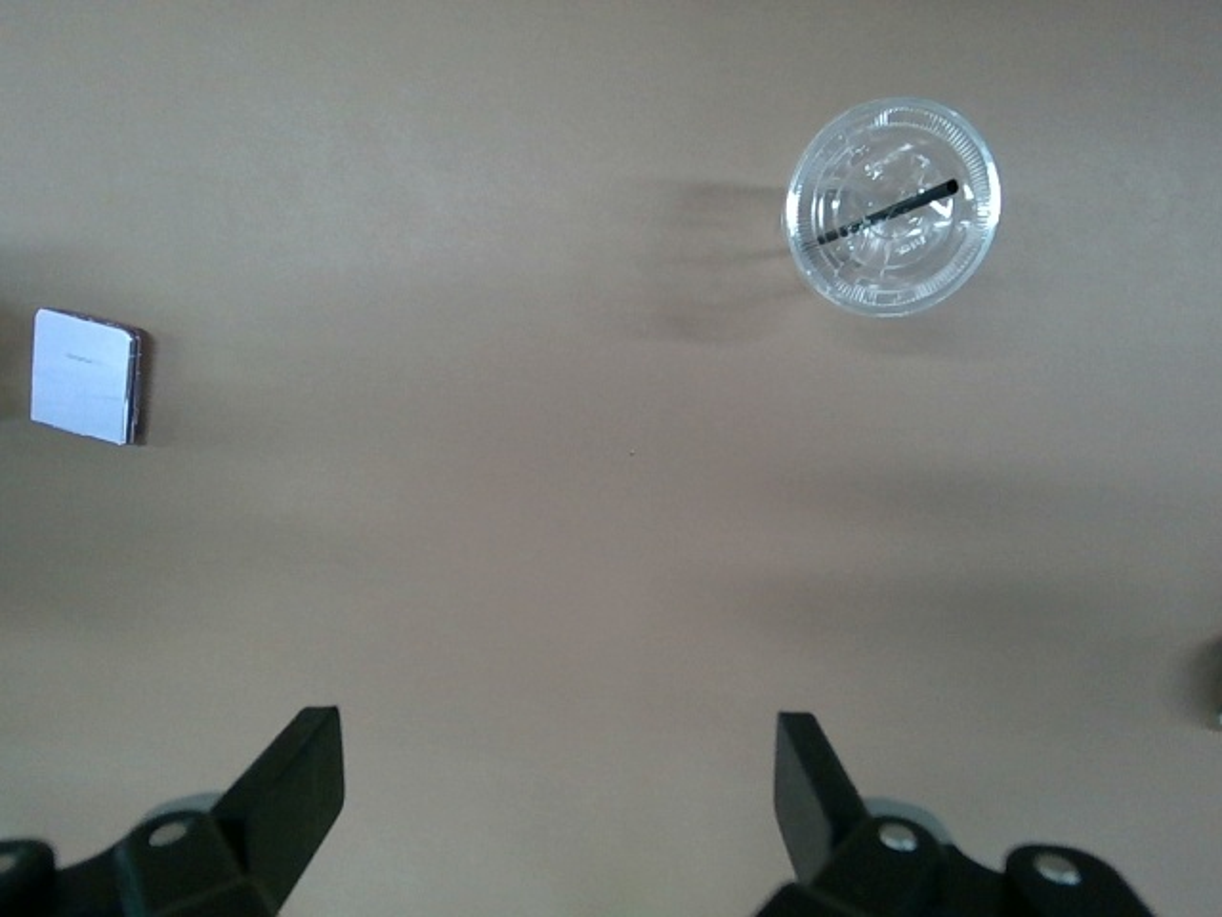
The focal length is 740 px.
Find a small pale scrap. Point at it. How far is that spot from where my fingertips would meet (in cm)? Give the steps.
Where the fingertips would meet: at (567, 730), depth ~ 16.4 cm
Small pale scrap: at (86, 358), depth ~ 53.0 cm
Forward = object depth - fingertip depth = 53.0 - 16.4 = 36.6 cm
Right of the fingertips ~ -37.3 cm
Down from the fingertips ~ -13.5 cm
Total distance = sqrt(forward**2 + right**2 + down**2) = sqrt(36.6**2 + (-37.3)**2 + (-13.5)**2) = 54.0 cm
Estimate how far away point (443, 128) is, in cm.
48.9
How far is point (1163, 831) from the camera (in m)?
0.543
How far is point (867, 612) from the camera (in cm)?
53.0
